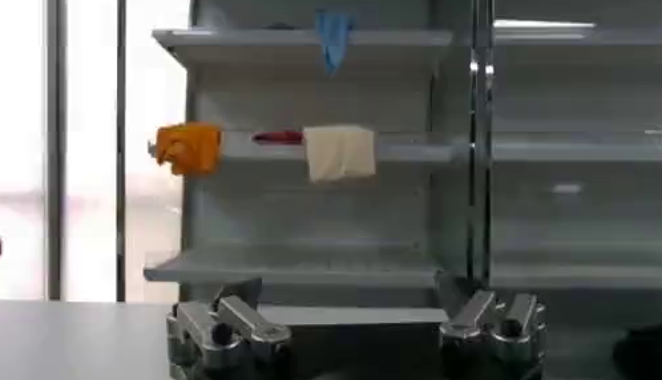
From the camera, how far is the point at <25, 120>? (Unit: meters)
Somewhere near 1.981 m.

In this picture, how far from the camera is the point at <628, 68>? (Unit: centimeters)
Looks like 147.4 cm.

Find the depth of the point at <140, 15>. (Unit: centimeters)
Around 187.9 cm.

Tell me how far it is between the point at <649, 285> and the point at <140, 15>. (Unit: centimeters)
Best guess: 209.8 cm.

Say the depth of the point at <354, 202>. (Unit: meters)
1.623 m, roughly.

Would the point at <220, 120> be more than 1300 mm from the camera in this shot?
yes

